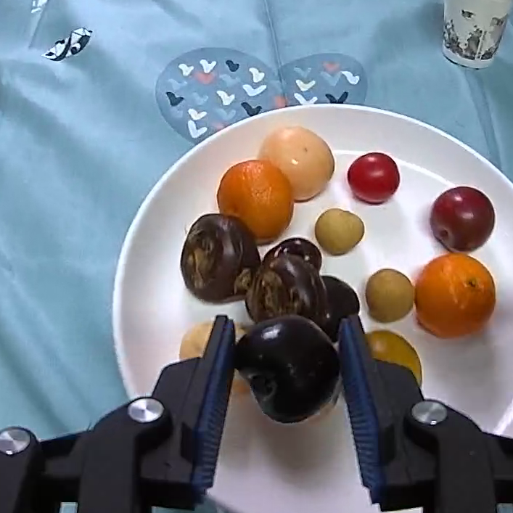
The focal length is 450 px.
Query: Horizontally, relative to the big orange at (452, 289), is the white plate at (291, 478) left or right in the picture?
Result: Left
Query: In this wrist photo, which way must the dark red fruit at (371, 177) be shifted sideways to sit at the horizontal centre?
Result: Left
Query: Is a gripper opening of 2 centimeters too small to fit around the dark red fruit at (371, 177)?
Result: Yes
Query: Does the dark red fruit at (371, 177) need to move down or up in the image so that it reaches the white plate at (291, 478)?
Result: Down
